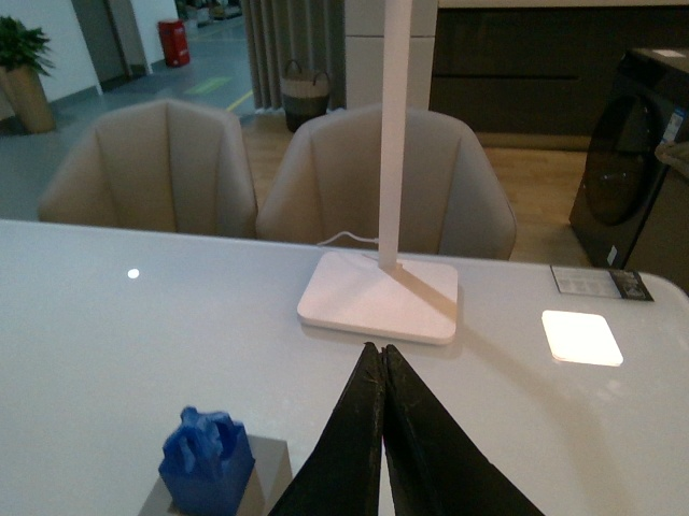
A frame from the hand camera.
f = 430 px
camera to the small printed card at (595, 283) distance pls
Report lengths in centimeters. 65.4
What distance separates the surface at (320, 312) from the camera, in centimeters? 58.8
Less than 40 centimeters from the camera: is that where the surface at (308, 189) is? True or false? false
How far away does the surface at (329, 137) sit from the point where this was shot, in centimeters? 84.0
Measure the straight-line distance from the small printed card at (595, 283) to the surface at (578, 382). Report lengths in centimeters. 20.7
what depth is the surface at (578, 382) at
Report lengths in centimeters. 51.4
